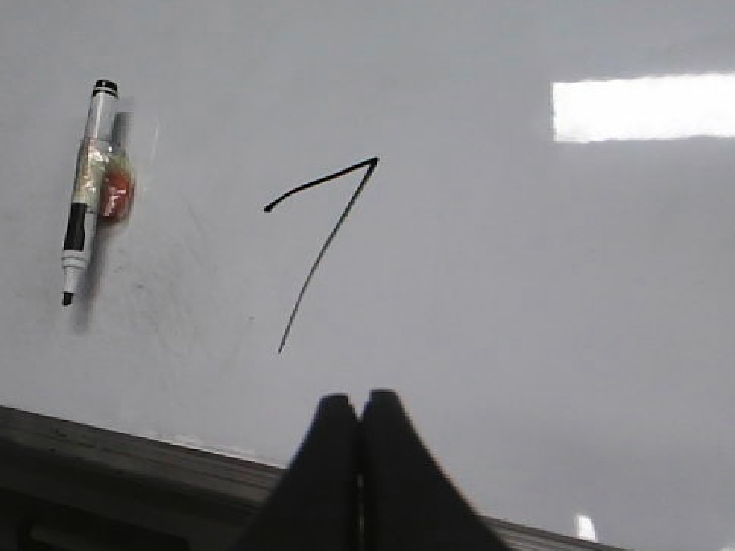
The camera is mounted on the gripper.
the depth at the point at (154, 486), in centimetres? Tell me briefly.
It's roughly 37.2 cm from the lens.
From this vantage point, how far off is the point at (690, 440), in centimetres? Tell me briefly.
Close to 29.5 cm.
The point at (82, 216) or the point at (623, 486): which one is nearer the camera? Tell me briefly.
The point at (623, 486).
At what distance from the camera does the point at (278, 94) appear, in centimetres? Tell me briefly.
Approximately 42.0 cm.
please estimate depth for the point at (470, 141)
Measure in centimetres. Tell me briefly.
36.6 cm from the camera.
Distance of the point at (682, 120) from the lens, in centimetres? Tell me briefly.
Maybe 33.2 cm.
